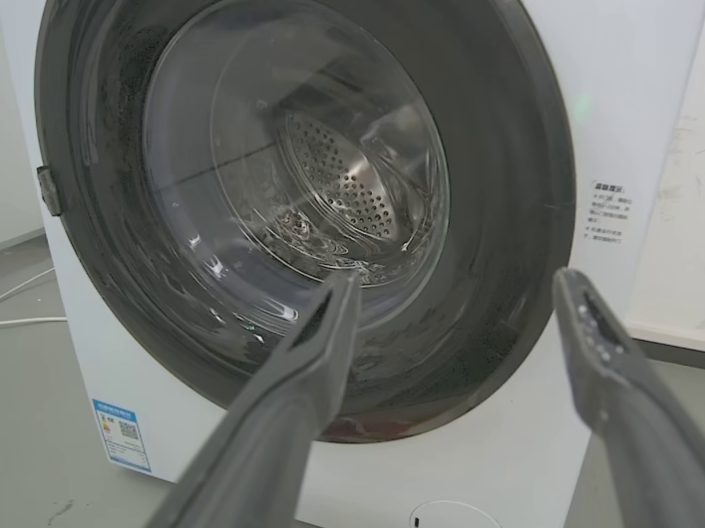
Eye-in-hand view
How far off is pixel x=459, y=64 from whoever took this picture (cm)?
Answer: 33.0 centimetres
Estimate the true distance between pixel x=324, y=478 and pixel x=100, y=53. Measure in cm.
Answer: 50.9 centimetres
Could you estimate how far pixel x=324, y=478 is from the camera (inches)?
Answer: 24.6 inches
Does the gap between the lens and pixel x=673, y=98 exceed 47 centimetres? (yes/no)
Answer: no
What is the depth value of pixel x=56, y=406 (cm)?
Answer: 95.7 centimetres
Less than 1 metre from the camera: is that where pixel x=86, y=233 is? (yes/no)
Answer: yes
